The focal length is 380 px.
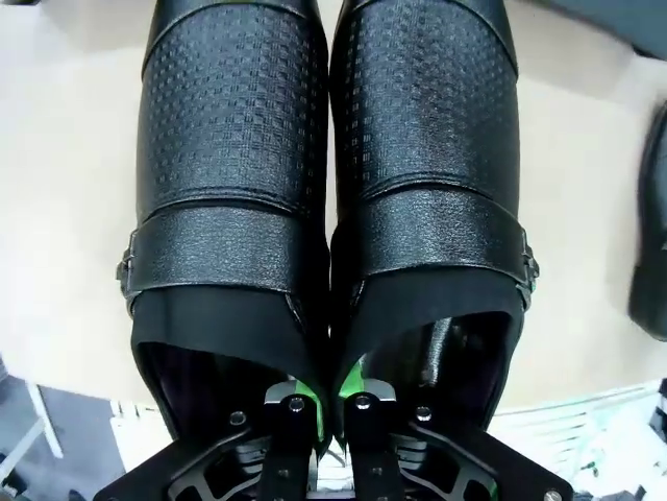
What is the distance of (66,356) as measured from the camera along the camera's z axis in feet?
1.026

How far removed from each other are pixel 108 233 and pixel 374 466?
0.299 metres

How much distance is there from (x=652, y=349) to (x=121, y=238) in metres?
0.638

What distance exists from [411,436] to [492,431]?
548 millimetres

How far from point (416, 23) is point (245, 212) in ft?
0.265

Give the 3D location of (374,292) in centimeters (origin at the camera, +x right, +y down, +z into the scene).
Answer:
(1.2, 1.0, 10.4)

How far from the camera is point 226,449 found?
95mm

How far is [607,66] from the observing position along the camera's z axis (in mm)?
279

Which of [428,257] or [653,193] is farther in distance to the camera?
[653,193]

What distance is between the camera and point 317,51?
0.116 m

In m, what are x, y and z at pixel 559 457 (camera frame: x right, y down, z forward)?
(0.439, 0.389, 0.565)

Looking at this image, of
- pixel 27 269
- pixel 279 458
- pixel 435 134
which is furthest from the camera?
pixel 27 269

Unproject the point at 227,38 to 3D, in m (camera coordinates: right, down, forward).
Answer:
(-0.033, -0.069, 0.103)

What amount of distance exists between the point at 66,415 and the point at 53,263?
1779 mm

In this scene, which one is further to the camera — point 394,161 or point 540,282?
point 540,282

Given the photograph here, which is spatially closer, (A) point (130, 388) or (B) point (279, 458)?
(B) point (279, 458)

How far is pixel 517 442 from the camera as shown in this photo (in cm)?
54.1

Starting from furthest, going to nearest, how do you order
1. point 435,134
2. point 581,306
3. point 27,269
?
point 581,306, point 27,269, point 435,134

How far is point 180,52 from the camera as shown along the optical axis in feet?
0.343

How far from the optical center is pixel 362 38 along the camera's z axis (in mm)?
111

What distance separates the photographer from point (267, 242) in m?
0.101

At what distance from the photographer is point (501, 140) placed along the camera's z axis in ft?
0.367

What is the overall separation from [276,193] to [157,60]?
0.215 feet
